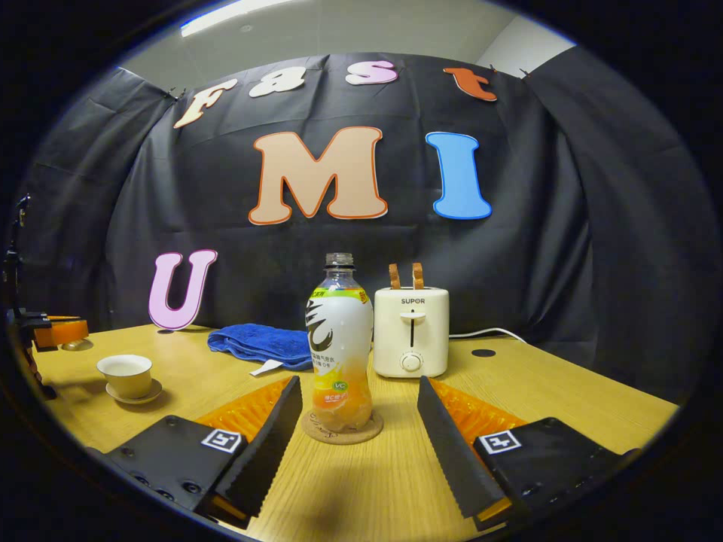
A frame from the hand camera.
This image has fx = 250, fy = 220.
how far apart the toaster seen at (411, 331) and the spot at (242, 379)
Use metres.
0.298 metres
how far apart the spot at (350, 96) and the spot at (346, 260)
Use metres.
0.785 metres
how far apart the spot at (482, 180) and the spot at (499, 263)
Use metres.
0.319 metres
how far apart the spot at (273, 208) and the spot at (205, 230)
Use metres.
0.296 metres
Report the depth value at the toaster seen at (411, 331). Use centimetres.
36.7 centimetres
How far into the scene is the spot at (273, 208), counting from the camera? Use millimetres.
615 millimetres
